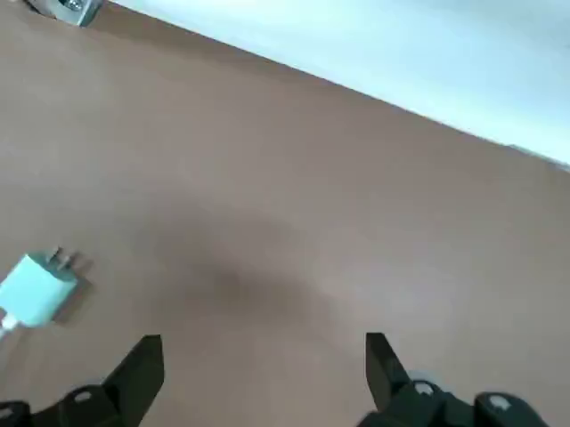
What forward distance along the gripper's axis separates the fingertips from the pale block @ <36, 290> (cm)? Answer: 11.7 centimeters
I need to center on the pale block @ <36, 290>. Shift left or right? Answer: left
